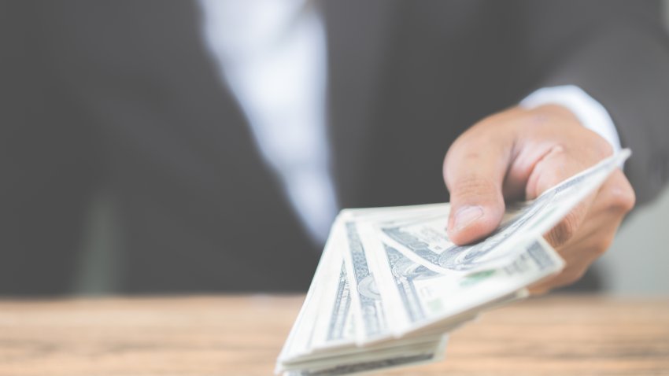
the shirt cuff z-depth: 41 centimeters
